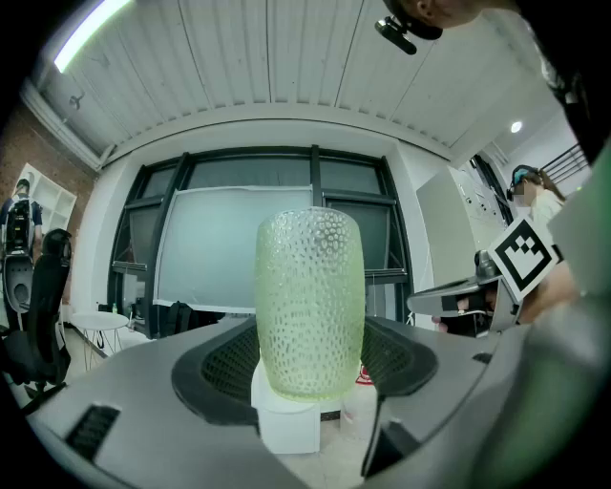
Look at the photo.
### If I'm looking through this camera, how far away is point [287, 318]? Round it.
7 cm from the camera.

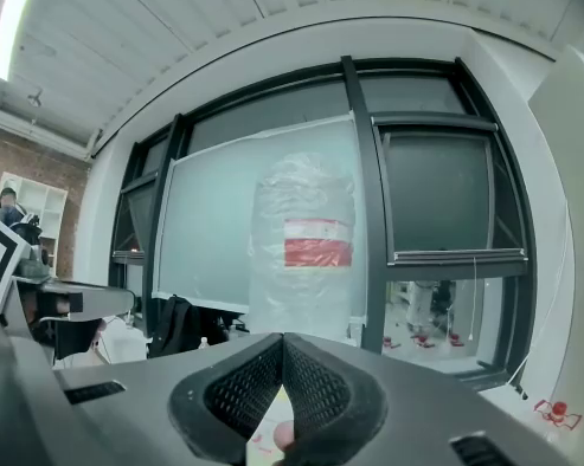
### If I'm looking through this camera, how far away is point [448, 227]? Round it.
82 cm from the camera.

